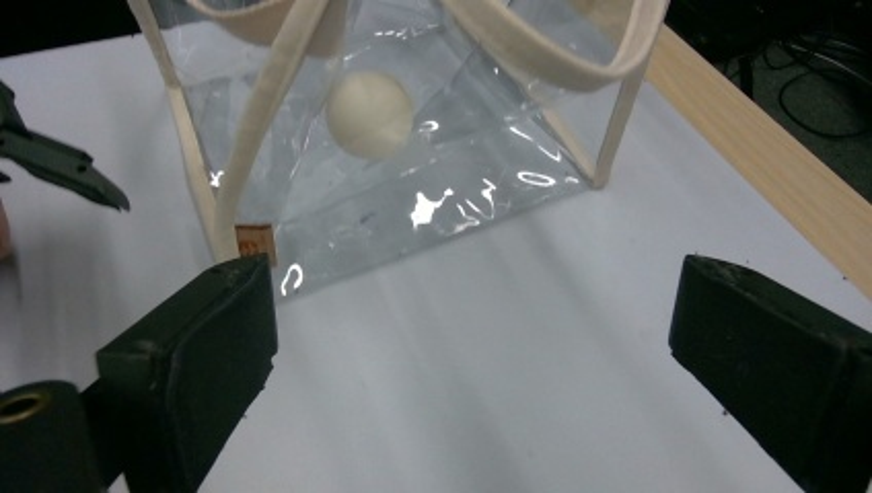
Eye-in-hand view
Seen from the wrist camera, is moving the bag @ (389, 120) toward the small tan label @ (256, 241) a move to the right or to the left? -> left
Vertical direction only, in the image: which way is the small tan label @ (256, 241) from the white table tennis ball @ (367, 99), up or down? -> down
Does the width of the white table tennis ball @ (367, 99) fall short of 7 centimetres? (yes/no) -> yes
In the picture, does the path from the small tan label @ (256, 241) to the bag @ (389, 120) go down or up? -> up
